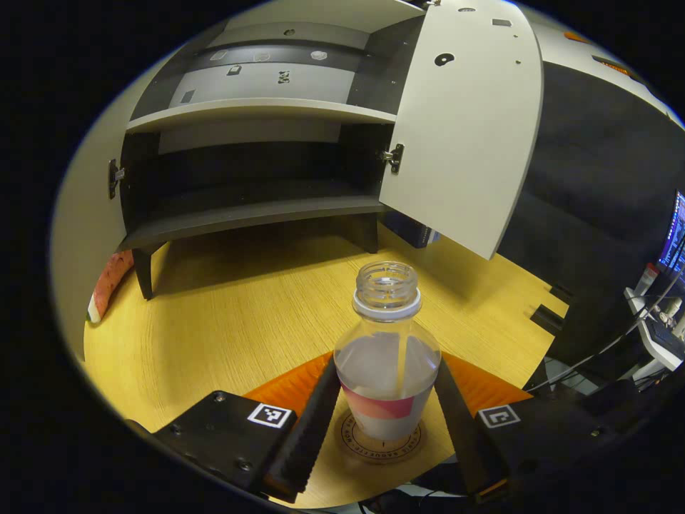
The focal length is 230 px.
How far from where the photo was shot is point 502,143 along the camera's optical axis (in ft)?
0.580

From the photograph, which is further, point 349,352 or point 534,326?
point 534,326

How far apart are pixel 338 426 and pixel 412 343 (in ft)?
0.484

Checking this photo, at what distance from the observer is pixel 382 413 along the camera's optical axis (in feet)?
0.342

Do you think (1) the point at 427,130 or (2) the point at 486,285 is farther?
(2) the point at 486,285

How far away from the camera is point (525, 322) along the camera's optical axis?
28.2 cm

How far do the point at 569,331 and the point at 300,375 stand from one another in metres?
1.279

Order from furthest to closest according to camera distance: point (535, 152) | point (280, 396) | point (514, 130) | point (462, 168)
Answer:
point (535, 152), point (462, 168), point (514, 130), point (280, 396)

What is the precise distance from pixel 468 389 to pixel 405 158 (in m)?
0.343

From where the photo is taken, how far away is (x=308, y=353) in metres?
0.239

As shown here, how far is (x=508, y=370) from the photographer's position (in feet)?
0.667

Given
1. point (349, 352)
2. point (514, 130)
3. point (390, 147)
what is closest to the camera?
point (349, 352)

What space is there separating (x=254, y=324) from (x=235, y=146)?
1.410ft

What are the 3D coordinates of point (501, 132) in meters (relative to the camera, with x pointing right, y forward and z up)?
(0.168, 0.172, 0.164)

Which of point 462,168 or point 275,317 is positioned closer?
point 462,168

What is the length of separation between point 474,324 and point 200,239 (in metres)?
0.570

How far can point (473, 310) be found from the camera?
0.311 meters

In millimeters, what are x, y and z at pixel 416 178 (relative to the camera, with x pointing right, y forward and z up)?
(104, 303, 133)

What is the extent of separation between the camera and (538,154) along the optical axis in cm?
53.1

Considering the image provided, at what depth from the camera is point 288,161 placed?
0.506 metres

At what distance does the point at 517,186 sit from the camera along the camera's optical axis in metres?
0.176

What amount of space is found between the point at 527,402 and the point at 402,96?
1.496ft

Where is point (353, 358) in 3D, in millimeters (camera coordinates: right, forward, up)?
(4, 110, -61)
